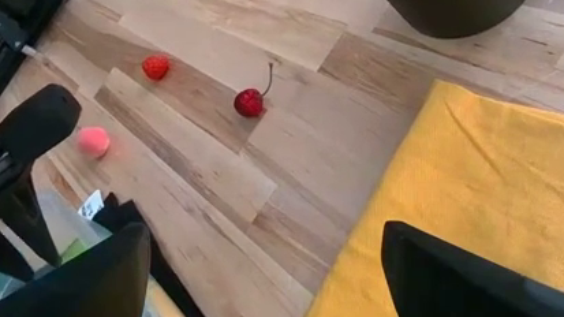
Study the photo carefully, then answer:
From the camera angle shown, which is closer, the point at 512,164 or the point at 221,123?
the point at 512,164

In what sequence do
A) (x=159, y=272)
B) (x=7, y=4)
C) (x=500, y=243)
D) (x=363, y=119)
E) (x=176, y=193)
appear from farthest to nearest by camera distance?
(x=7, y=4) > (x=176, y=193) > (x=159, y=272) > (x=363, y=119) > (x=500, y=243)

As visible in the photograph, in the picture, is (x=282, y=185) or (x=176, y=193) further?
(x=176, y=193)

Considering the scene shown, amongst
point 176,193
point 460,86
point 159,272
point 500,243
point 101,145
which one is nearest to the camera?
point 500,243

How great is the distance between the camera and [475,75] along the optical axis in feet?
0.950

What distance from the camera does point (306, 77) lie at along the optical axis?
1.155 feet

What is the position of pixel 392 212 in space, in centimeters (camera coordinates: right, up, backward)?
(6.4, -3.2, -26.9)

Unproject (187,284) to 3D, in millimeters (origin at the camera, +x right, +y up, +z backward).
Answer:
(-73, -97, -333)

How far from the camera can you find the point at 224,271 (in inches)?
12.71

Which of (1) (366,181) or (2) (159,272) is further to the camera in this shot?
(2) (159,272)

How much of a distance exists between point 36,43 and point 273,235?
51.4 centimetres

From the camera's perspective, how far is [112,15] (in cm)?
53.3

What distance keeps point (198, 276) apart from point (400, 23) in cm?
23.8

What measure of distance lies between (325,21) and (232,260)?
7.95 inches

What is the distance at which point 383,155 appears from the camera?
299 millimetres

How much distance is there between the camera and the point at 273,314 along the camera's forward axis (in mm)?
293

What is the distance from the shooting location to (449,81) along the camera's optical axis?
0.296m

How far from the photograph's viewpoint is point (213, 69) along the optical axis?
1.339ft

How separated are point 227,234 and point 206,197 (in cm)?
3.9

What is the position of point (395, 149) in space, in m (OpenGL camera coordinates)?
(0.072, 0.006, -0.296)

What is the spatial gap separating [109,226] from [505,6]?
1.134 feet

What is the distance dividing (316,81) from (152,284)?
0.199 m

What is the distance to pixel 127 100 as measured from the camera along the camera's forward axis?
45.4 centimetres
